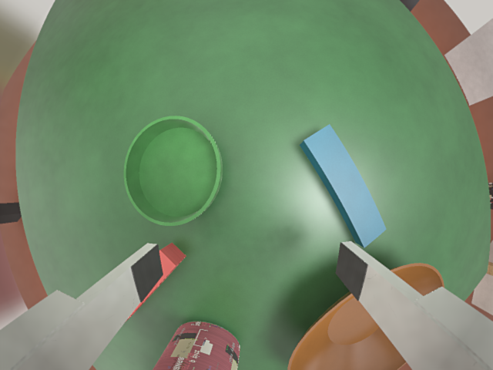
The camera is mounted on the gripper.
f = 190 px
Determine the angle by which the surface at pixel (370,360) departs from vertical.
about 47 degrees

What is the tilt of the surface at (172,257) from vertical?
about 1 degree

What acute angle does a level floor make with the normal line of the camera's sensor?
about 86 degrees

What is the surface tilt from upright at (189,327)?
about 0 degrees

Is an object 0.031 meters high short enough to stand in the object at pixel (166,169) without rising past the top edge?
no

